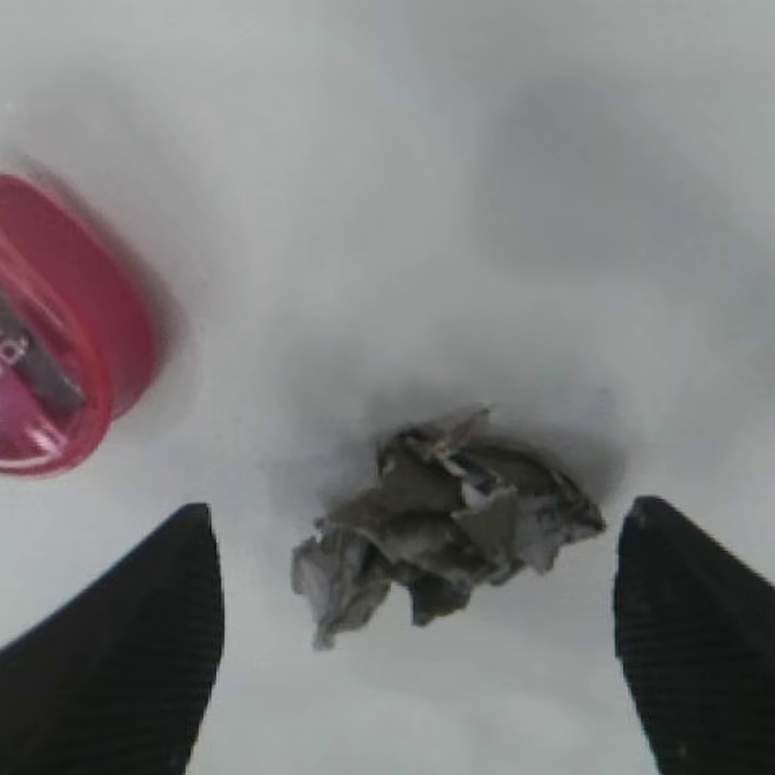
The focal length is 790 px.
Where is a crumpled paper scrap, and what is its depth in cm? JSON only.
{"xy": [446, 511], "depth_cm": 12.1}
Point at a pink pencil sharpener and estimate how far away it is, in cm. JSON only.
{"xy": [16, 333], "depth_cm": 11.2}
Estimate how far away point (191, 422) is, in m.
0.14
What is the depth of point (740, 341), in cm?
11.9
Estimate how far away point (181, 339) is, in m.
0.13
